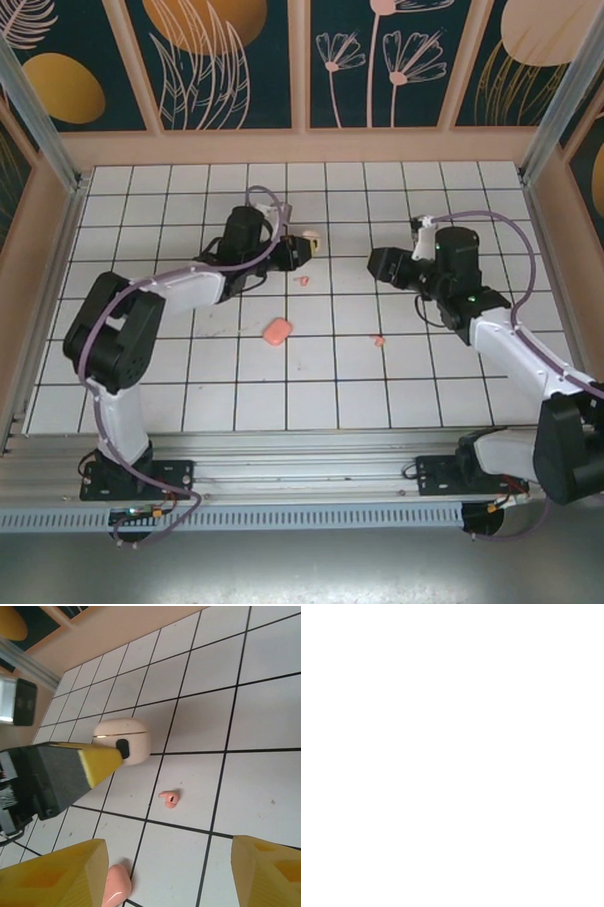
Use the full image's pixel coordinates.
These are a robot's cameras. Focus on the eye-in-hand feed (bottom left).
Estimate the distance between the fingertips and the beige case seen at (128, 737).
About 148 mm
